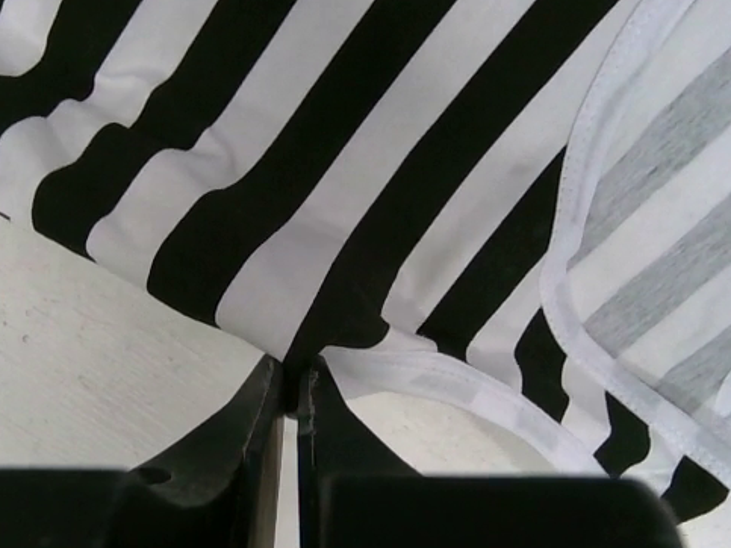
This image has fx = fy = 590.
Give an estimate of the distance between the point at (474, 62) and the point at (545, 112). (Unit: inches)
1.1 inches
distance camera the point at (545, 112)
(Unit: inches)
7.7 inches
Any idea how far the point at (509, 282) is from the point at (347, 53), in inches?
3.7 inches
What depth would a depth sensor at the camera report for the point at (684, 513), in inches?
9.3 inches
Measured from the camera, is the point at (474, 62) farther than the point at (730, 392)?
No
